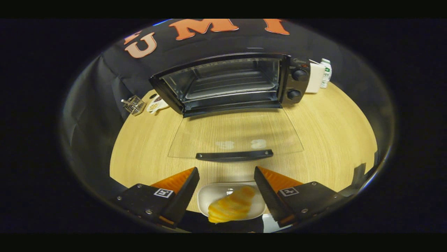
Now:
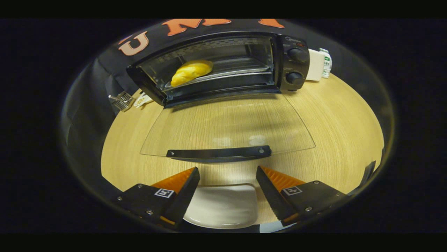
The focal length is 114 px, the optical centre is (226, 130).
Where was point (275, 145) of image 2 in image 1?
[275, 149]
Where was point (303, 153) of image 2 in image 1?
[295, 155]
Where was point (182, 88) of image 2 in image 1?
[200, 101]
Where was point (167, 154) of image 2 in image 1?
[196, 157]
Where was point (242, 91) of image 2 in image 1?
[250, 105]
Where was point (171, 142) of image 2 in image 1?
[192, 146]
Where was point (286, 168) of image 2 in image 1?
[282, 168]
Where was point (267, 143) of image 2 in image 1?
[269, 147]
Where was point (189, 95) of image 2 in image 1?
[206, 106]
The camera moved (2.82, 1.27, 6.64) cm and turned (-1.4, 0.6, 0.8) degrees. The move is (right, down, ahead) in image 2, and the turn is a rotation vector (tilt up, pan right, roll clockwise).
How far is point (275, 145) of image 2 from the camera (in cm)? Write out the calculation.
Same point in image 1: (275, 149)
Lens distortion: small
Corrected for the turn = (275, 149) rotated by (1.4, -0.6, -0.8) degrees = (274, 145)
Disparity in x = 274 − 275 = -1 px, too small to triangulate
Depth ≈ 18.9 cm
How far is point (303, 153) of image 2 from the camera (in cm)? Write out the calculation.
Same point in image 1: (295, 155)
Lens distortion: too large to triangulate
Depth ≈ 16.7 cm
